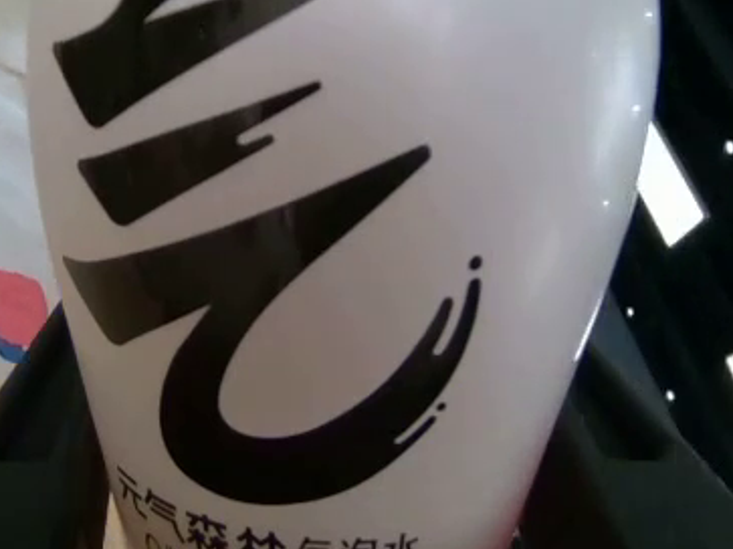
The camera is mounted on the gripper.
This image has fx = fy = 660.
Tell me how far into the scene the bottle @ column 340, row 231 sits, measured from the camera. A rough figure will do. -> 6 centimetres
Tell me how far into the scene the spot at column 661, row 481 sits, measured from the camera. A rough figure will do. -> 8 centimetres
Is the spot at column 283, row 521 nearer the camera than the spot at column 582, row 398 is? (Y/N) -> Y
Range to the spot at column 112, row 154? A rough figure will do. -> 6 centimetres
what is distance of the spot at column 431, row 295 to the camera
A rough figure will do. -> 6 centimetres
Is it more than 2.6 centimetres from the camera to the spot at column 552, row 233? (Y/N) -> Y
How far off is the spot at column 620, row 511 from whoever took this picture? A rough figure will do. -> 8 centimetres
